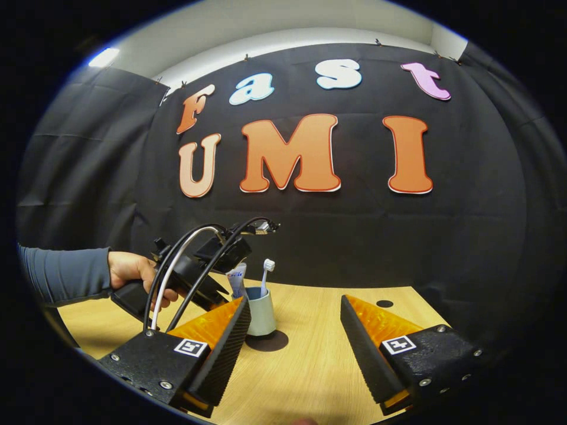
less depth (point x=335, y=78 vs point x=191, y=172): Point x=335, y=78
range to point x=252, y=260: 0.692m
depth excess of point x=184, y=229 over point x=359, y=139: 0.268m
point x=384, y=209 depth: 0.521m
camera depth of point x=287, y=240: 0.636m
